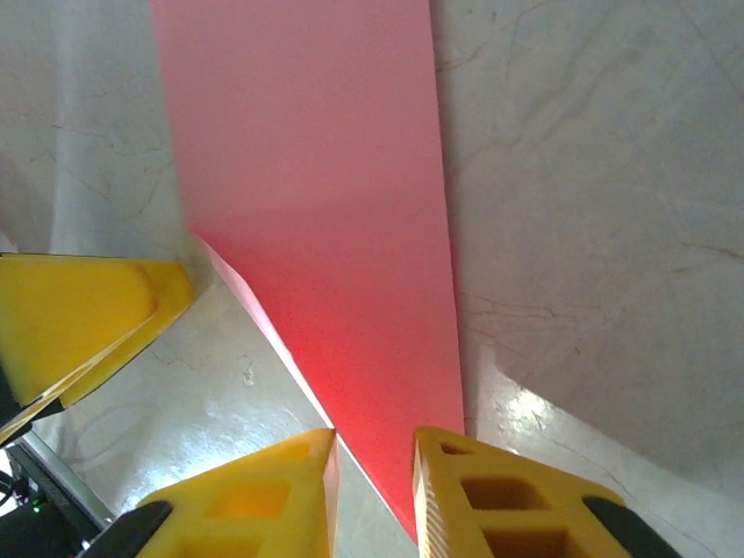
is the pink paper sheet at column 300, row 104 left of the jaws yes
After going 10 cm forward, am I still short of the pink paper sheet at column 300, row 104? no
